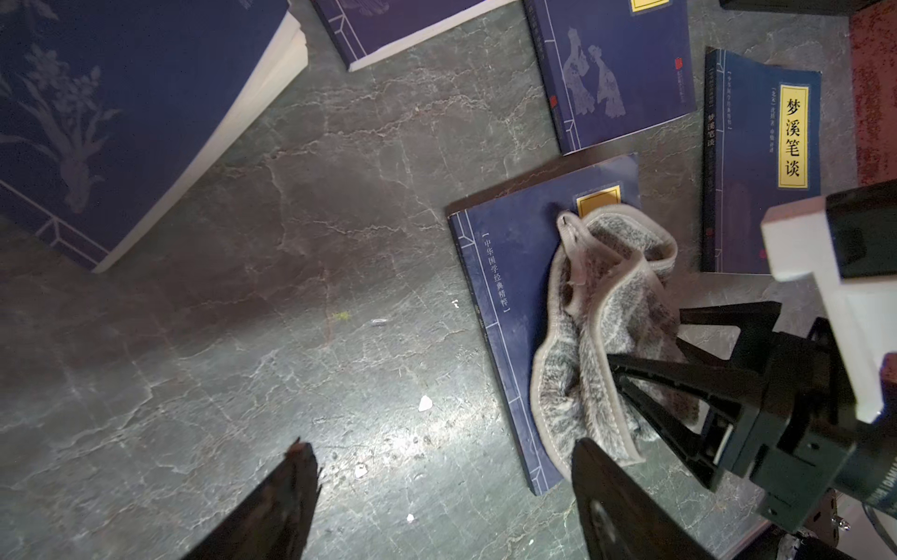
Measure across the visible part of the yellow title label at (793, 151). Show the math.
Actual size ≈ 9.3 cm
Edges: (793, 86), (793, 188)
Size in the image = 188 − 86 = 102 px
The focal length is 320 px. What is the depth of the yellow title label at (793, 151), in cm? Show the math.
Depth = focal length × actual size ÷ size in the image = 320 × 9.3 ÷ 102 = 29.2 cm
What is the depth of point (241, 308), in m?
0.155
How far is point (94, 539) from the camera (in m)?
0.136
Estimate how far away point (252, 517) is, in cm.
6.7
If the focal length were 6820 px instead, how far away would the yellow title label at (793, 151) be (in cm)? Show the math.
Depth = focal length × actual size ÷ size in the image = 6820 × 9.3 ÷ 102 = 621.8 cm
